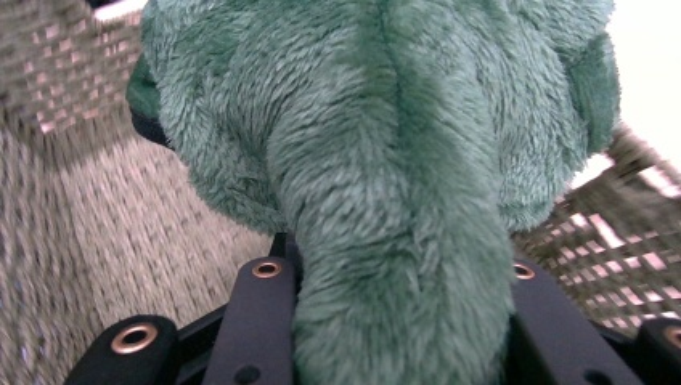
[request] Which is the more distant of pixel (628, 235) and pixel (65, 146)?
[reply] pixel (65, 146)
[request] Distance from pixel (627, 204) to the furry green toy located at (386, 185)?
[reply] 14.7 cm
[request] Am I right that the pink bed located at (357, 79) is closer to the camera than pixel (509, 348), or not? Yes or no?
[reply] no pink bed in this image
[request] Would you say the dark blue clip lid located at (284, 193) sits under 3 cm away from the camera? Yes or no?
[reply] not found
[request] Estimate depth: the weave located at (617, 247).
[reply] 16.5 cm
